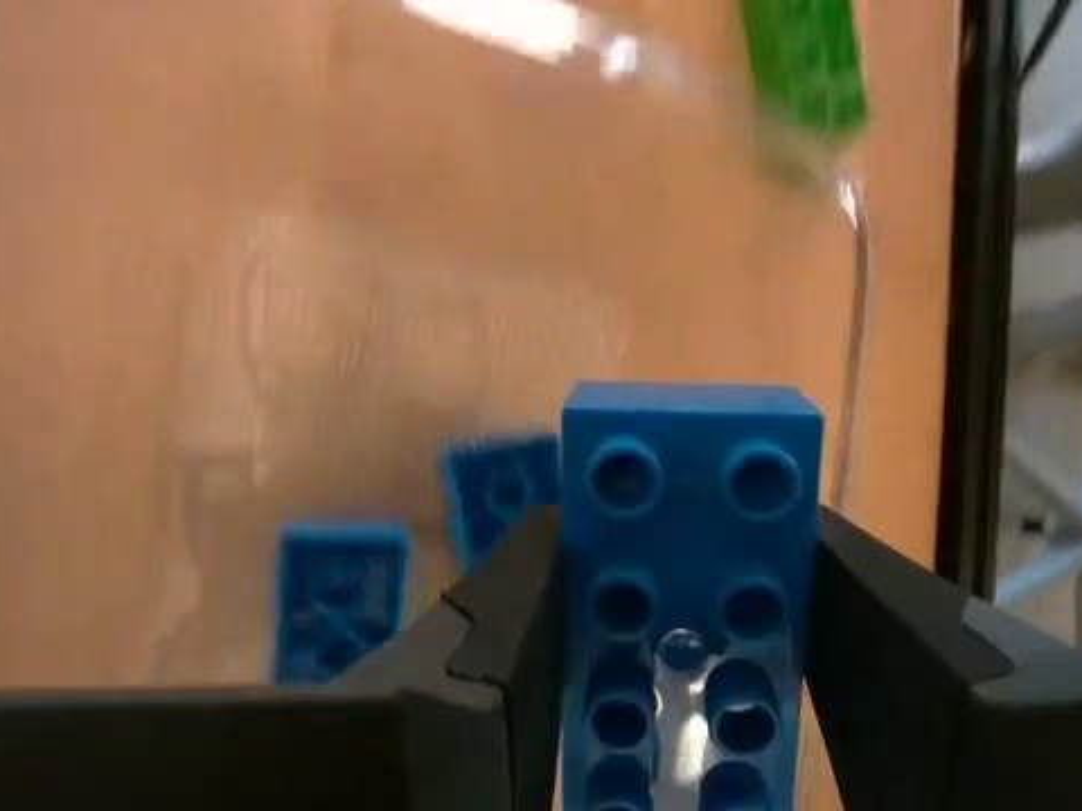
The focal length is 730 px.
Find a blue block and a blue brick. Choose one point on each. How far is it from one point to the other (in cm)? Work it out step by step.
Blue block: pixel (341, 559), depth: about 19.6 cm
Blue brick: pixel (501, 469), depth: about 21.4 cm
Difference across the image: about 4.7 cm
Depth difference = 21.4 - 19.6 = 1.8 cm
Total distance = sqrt(difference across the image^2 + depth difference^2) = sqrt(4.7^2 + 1.8^2) = 5.0 cm
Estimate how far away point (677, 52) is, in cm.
27.3
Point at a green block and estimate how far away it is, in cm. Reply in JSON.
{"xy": [803, 43], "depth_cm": 28.9}
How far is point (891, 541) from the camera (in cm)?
31.3
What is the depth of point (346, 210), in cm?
21.8
